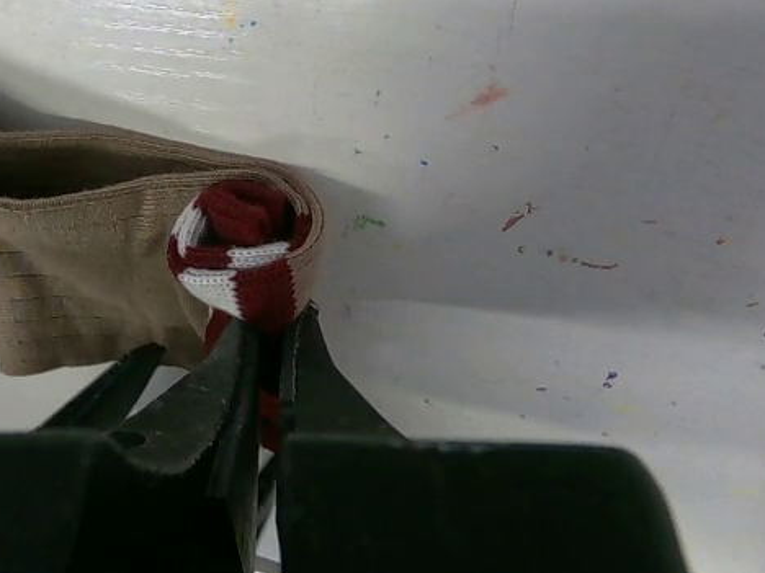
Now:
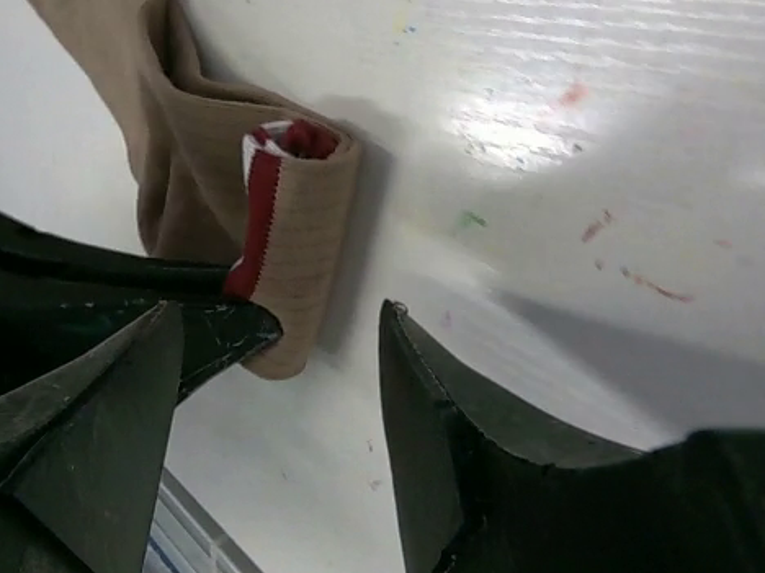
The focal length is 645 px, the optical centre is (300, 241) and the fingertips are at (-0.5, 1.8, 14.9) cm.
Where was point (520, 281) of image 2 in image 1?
[434, 270]
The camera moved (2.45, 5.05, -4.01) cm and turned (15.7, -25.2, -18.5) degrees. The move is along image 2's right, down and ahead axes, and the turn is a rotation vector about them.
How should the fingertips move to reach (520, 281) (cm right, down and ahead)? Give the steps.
In image 1: (434, 270)
Lens distortion: small
With the camera's turn undone = (434, 270) rotated by (-15.7, 25.2, 18.5) degrees = (747, 593)
Shift in y = 593 - 281 = 312 px
Pixels from centre = 593 - 241 = 352 px
Depth = (focal length * move down - pixels from centre * move ahead) / shift = (645 * 5.05 - 352 * (-4.01)) / 312 = (3257.25 - (-1411.52)) / 312 = 4668.77 / 312 = 15.0 cm
Right of the camera = (x - centre x) * depth / focal length = (520 - 300) * 15.0 / 645 = 5.1 cm
Down from the camera = (y - centre y) * depth / focal length = (281 - 241) * 15.0 / 645 = 0.9 cm
Offset = (right, down, depth) - fingertips = (5.1, 0.9, 15.0) - (-0.5, 1.8, 14.9) = (5.6, -0.9, 0.1) cm
Would the fingertips close on that exact spot? no
